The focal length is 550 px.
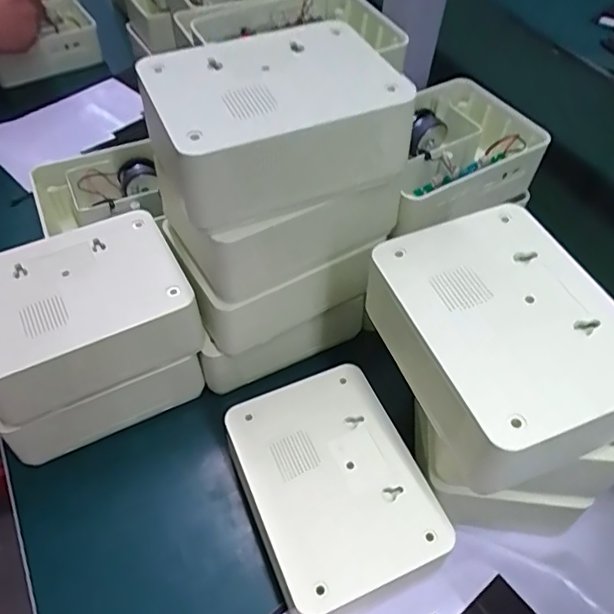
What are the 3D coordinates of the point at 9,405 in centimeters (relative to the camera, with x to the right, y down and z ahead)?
(-18.3, 6.1, 34.0)

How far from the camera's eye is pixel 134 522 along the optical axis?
0.379m

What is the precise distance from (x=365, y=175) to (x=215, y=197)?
0.092m

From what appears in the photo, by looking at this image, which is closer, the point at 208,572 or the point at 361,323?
the point at 208,572

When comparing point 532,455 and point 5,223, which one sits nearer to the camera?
point 532,455

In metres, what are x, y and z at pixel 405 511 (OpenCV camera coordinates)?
(0.059, 0.123, 0.335)

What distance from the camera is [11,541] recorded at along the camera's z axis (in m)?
1.063

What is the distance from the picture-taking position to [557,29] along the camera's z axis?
823mm

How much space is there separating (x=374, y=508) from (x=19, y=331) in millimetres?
240

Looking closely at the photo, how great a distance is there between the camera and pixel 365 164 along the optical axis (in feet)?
1.058

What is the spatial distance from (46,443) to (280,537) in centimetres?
18.2

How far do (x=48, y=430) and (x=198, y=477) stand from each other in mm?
107

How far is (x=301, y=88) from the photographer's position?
329 mm

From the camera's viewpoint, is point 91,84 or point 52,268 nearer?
point 52,268

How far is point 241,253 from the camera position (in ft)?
1.067

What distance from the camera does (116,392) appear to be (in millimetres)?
383

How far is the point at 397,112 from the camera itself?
11.93 inches

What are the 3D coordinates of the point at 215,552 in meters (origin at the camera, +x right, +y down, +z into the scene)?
(-0.061, 0.163, 0.367)

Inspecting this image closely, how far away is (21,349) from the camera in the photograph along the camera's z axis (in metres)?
0.326

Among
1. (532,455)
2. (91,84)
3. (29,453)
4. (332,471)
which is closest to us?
(532,455)

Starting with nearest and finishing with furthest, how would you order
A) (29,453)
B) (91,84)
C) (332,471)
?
1. (332,471)
2. (29,453)
3. (91,84)

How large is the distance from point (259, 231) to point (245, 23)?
8.58 inches

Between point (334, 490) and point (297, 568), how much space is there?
0.162 feet
